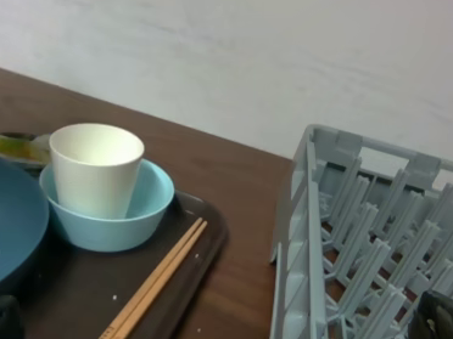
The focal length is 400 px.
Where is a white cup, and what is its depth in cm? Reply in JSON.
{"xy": [96, 150], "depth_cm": 34.9}
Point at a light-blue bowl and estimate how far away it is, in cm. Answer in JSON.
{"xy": [94, 233], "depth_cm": 32.9}
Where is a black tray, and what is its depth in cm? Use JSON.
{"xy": [72, 284], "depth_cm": 30.8}
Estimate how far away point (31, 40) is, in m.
0.656
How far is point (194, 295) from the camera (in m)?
0.330
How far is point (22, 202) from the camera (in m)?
0.337
